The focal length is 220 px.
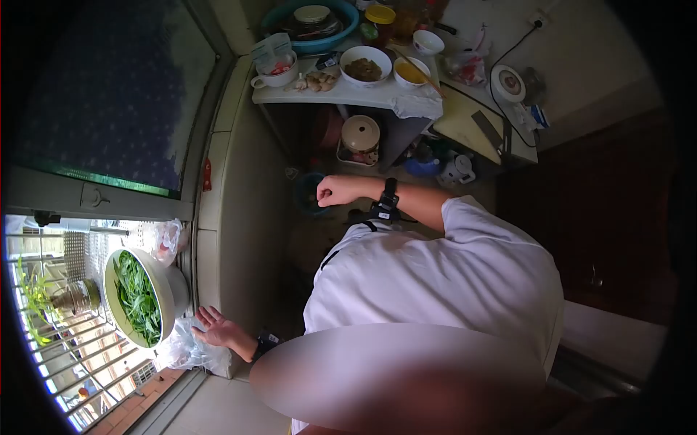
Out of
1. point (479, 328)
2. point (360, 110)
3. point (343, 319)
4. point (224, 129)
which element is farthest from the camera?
point (360, 110)

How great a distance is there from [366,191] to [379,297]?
236mm

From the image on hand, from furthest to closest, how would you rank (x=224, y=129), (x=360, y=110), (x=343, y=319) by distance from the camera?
(x=360, y=110), (x=224, y=129), (x=343, y=319)

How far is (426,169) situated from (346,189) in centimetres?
97.3

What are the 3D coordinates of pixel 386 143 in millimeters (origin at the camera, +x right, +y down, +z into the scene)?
(242, -460, 1233)

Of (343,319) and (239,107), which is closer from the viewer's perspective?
(343,319)

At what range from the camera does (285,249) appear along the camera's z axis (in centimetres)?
129.0

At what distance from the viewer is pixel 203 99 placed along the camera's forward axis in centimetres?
47.0

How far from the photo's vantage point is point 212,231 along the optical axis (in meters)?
0.540

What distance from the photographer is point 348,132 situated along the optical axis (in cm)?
117.8

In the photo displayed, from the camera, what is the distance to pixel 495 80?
62.6 cm

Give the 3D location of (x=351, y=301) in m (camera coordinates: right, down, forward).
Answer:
(0.009, 0.116, 0.308)

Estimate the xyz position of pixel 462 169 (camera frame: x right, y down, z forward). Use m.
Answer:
(0.678, -0.297, 1.127)

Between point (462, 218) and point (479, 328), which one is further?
point (462, 218)

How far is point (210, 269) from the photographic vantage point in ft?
1.763

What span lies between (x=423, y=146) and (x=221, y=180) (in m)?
1.036

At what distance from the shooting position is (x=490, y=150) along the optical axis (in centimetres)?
69.7

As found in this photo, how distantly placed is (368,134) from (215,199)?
2.886 feet

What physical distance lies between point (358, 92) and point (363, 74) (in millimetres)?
59

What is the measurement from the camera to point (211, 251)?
539mm

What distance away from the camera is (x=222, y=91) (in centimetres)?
53.5

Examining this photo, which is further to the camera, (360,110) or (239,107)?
(360,110)

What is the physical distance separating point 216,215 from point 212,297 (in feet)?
0.772
